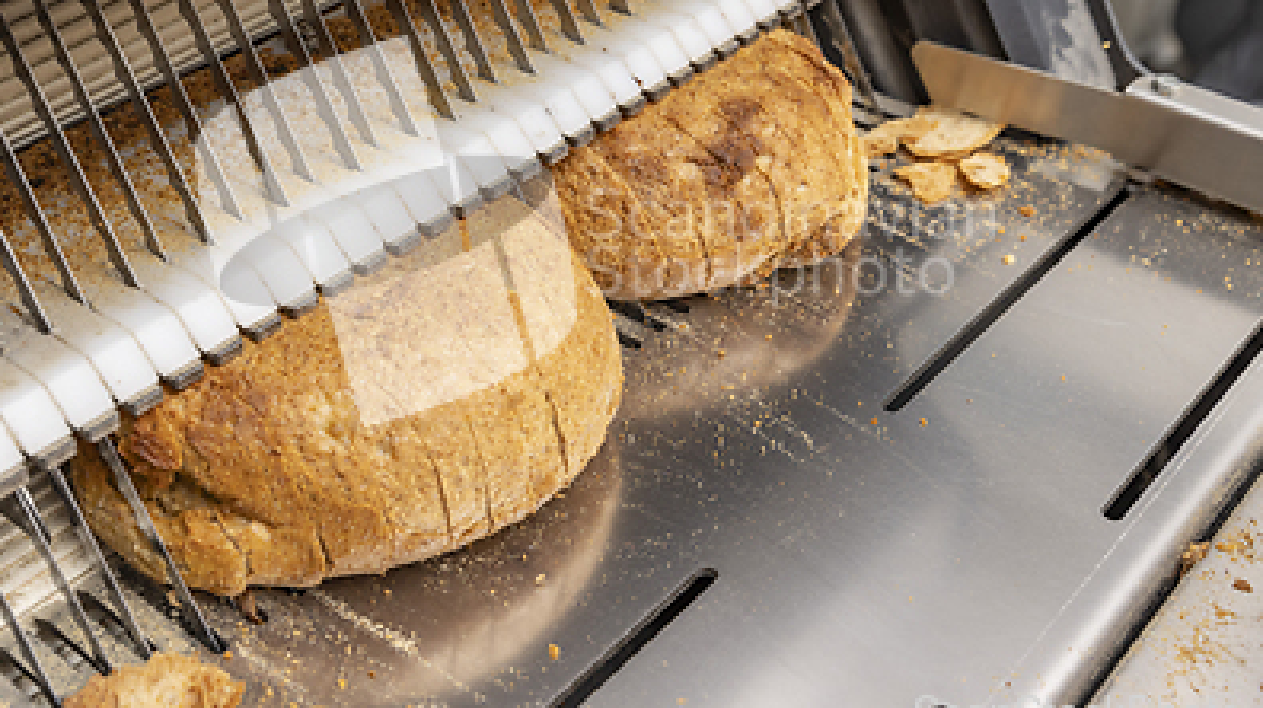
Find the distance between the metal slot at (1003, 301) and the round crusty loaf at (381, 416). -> 10.7 in
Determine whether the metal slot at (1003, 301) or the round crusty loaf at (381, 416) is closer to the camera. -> The round crusty loaf
